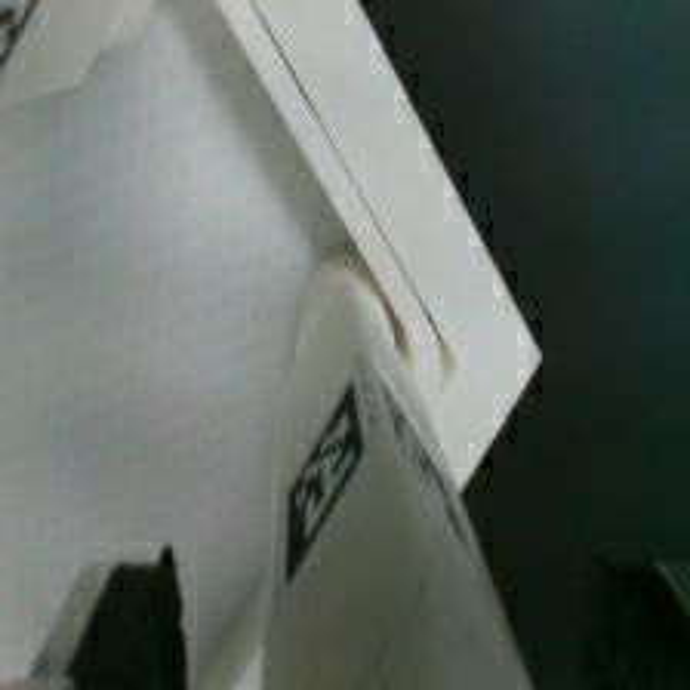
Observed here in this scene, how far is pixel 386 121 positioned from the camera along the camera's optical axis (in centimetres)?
14.3

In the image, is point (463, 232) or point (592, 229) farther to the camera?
point (592, 229)

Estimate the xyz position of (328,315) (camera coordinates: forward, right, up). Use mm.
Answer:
(146, -7, 4)

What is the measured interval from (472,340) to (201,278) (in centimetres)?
9.5

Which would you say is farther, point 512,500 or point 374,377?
point 512,500

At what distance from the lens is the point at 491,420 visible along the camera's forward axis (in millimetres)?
164

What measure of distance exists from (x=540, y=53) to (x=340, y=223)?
0.077 meters

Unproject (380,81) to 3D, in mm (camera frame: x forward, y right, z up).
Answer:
(141, 9, 42)

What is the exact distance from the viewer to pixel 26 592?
7.42 inches

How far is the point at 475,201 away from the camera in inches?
6.97

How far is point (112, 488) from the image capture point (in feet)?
0.605

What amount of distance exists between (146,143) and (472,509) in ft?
0.479

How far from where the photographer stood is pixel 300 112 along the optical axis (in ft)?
0.460

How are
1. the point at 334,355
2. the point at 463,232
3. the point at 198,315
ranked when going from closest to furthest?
1. the point at 334,355
2. the point at 463,232
3. the point at 198,315

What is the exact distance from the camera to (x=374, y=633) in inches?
2.55

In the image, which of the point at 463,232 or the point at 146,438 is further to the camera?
the point at 146,438

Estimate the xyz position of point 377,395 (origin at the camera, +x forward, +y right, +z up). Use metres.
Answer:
(0.096, 0.005, -0.006)

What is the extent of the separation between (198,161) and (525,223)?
117mm

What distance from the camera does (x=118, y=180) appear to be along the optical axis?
0.164 meters

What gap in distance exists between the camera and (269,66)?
0.137m

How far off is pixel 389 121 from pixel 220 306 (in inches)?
2.87

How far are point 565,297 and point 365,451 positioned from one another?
128 mm

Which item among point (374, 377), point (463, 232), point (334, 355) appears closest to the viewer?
point (374, 377)
